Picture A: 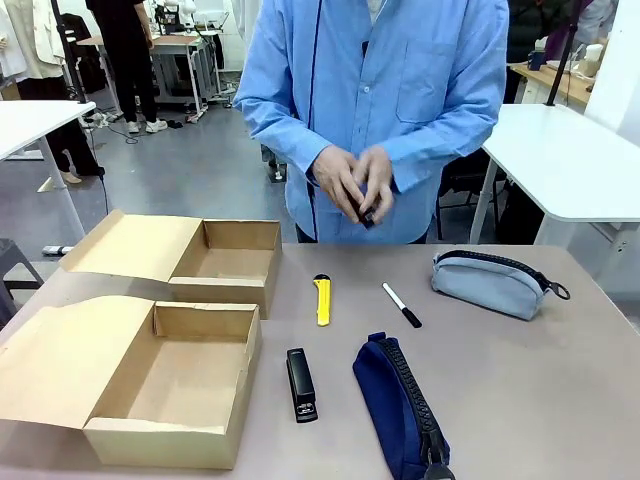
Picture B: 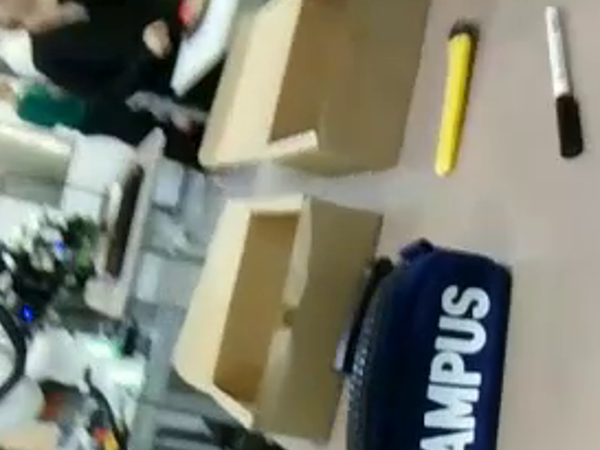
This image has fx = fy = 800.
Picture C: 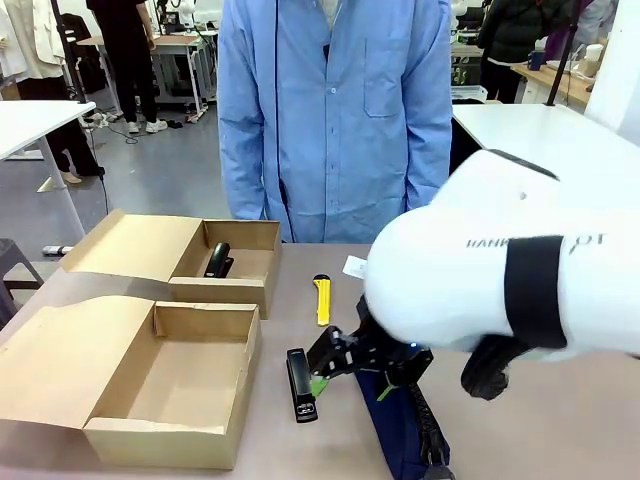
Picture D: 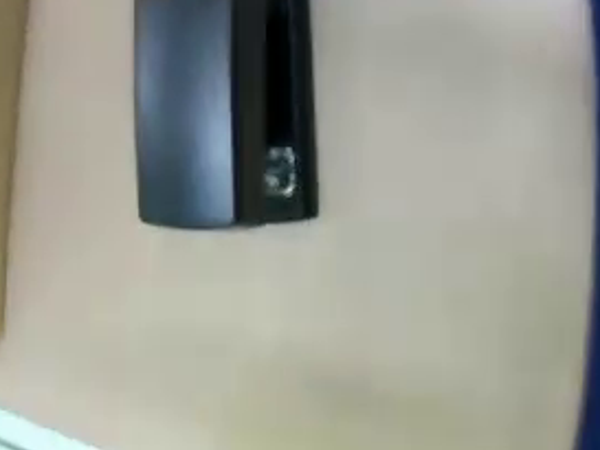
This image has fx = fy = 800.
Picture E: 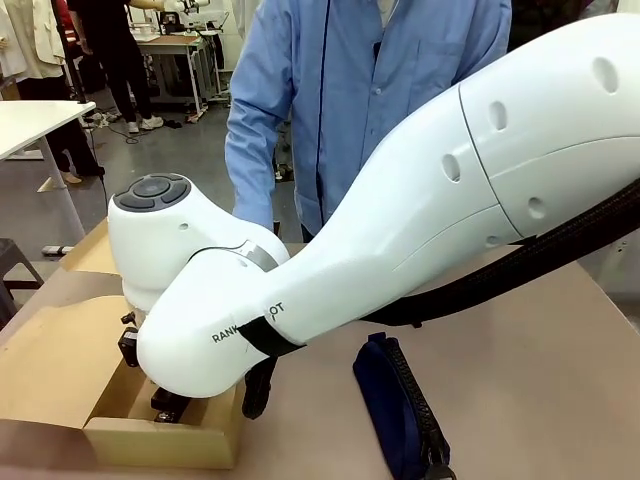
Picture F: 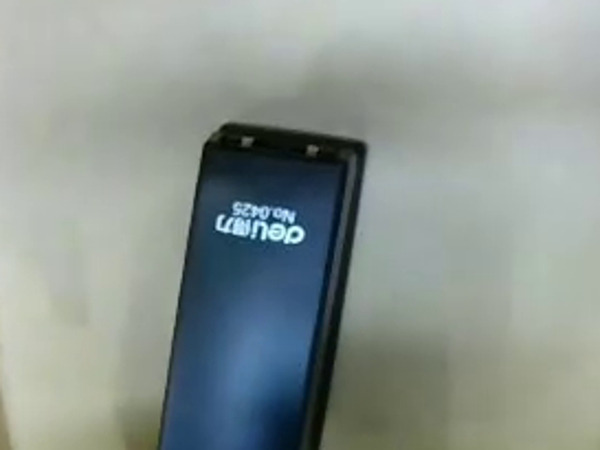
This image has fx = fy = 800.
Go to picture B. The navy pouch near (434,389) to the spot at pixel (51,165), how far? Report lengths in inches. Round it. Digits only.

215

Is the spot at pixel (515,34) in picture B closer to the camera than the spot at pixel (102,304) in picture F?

no

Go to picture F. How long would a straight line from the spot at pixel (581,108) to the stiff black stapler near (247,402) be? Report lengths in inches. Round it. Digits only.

4

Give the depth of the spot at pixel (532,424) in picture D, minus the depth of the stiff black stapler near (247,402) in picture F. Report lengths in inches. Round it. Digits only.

3

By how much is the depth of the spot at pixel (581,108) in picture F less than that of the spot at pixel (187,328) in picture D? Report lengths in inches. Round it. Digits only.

4

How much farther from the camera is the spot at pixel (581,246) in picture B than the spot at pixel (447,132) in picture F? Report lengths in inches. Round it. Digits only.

13

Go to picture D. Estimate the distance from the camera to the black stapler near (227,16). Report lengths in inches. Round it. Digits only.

7

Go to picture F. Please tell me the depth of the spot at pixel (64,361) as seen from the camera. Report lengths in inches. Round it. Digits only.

8

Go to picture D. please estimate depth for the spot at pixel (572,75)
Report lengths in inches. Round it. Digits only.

8

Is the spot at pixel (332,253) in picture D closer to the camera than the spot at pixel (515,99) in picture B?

yes

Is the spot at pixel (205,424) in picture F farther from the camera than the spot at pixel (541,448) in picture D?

no

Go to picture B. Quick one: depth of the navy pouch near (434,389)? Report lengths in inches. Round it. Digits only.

22

